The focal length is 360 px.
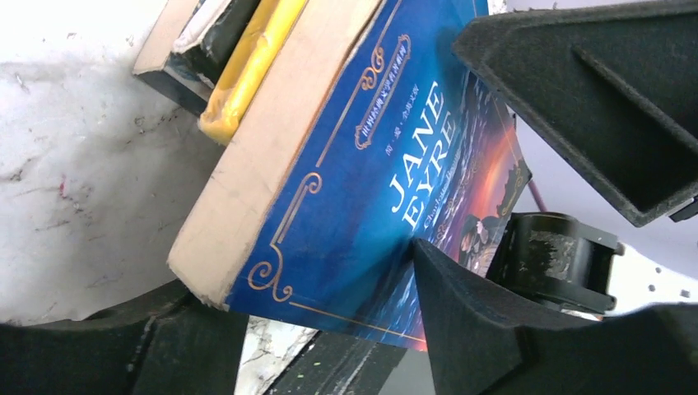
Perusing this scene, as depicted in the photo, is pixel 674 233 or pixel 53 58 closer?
pixel 53 58

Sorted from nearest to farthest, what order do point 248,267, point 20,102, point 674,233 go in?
point 248,267 → point 20,102 → point 674,233

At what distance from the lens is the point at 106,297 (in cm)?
12.7

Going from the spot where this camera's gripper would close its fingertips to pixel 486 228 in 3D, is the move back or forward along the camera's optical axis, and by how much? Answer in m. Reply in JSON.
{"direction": "forward", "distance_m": 0.069}

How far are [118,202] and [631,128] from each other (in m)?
0.170

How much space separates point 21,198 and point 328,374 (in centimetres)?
21.2

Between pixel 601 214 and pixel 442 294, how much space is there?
0.575 metres

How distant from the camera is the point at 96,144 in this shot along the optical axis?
0.117 meters

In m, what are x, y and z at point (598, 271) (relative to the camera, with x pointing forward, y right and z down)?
(0.285, 0.199, 0.056)

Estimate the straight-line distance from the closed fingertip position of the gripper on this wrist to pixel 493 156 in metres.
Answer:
0.107

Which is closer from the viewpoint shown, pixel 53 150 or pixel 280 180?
pixel 280 180

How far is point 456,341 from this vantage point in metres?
0.090

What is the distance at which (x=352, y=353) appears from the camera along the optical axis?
278mm

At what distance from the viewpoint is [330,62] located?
0.089 m

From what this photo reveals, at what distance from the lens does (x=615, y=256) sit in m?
0.289

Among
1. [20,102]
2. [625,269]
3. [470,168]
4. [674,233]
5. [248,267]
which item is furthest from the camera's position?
[674,233]

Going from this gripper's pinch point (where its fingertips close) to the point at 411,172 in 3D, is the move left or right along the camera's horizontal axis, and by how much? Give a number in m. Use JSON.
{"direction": "right", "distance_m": 0.029}

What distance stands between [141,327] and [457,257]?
0.512ft

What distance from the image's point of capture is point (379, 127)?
106 millimetres

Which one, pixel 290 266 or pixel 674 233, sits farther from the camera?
pixel 674 233

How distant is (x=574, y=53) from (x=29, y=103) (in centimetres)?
16.3

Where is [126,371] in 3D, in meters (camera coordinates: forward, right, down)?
(0.060, -0.039, 0.029)

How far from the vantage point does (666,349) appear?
3.5 cm

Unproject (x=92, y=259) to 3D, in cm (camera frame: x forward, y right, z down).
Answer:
(12.2, -9.0, 2.0)

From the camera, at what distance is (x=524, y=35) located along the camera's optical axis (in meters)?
0.111

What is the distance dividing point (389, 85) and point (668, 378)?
90 millimetres

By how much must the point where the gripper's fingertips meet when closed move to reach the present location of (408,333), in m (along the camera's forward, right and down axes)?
(0.016, 0.033, 0.042)
